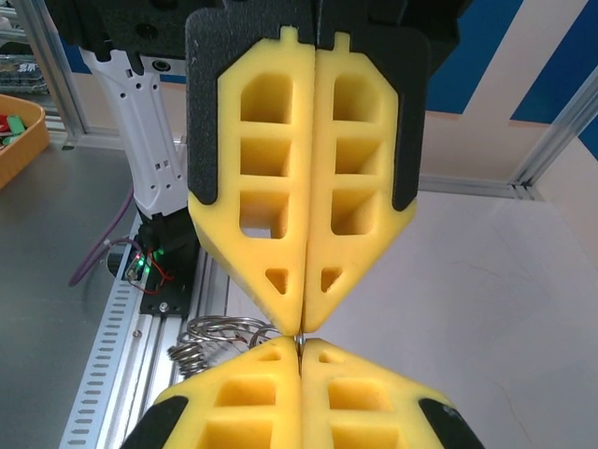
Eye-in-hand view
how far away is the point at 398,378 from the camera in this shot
7.1 centimeters

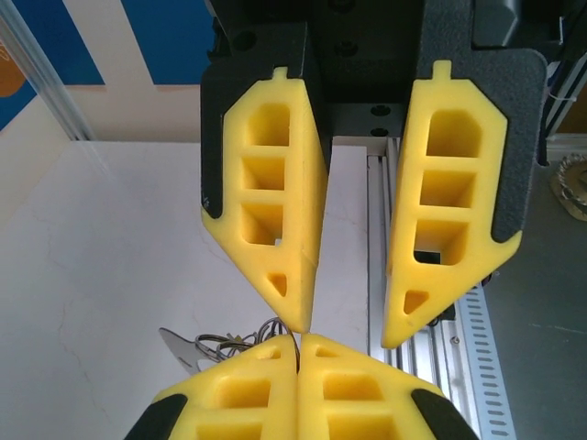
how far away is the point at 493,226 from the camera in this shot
7.8 centimeters

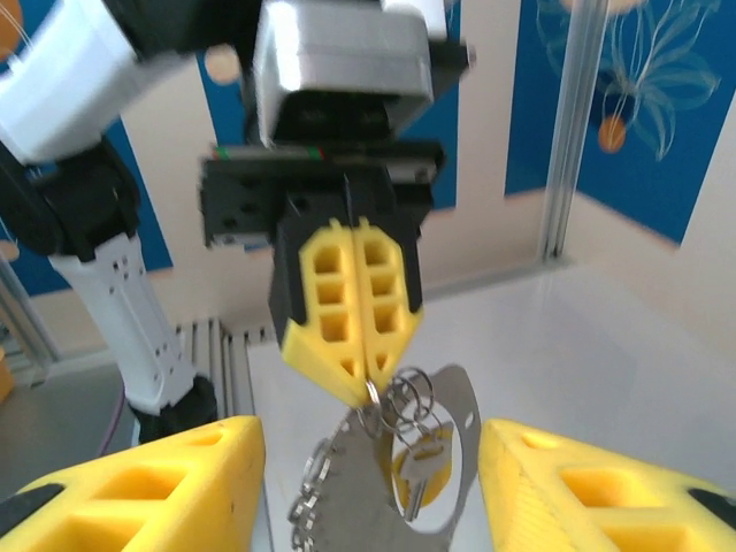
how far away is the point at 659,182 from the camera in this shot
72.6 centimeters

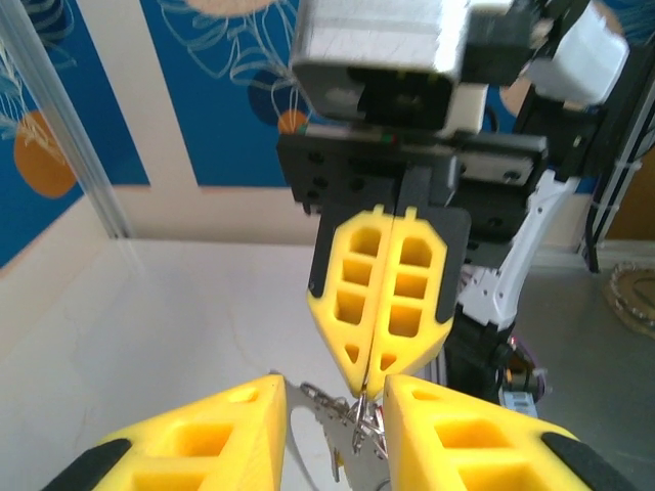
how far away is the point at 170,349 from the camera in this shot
69.2 centimeters

